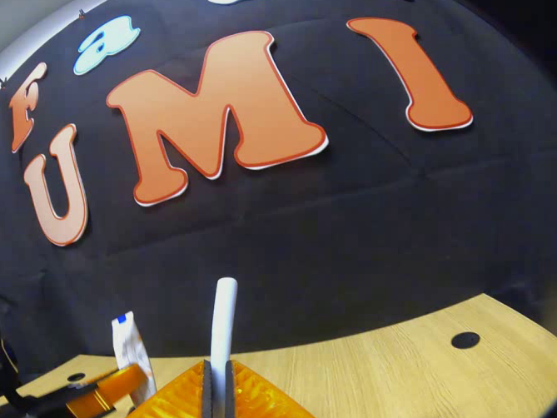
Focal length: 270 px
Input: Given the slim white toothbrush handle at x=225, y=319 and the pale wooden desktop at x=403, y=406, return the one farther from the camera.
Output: pale wooden desktop
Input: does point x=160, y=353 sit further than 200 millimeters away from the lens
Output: Yes
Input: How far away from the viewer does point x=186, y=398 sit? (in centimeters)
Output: 8.2
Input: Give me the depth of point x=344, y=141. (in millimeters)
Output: 371
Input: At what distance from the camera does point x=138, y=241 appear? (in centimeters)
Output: 43.4
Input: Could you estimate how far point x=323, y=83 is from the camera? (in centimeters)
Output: 36.1
